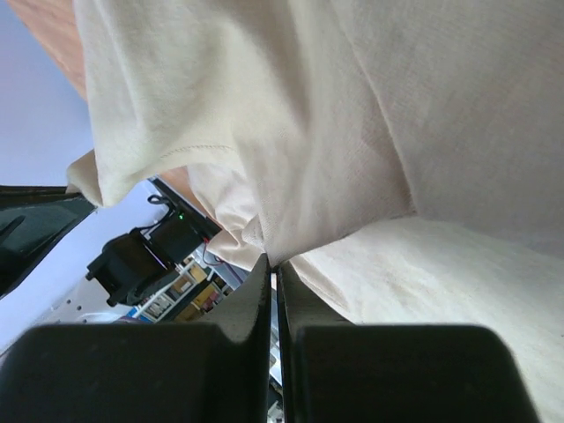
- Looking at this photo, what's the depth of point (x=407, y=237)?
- 12.7cm.
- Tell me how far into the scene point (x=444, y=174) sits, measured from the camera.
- 9.1cm.
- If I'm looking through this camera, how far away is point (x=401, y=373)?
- 3.1cm.
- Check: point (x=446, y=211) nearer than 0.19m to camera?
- Yep.
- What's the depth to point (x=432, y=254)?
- 12.3cm.
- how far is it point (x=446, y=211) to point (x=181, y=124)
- 11.3cm.
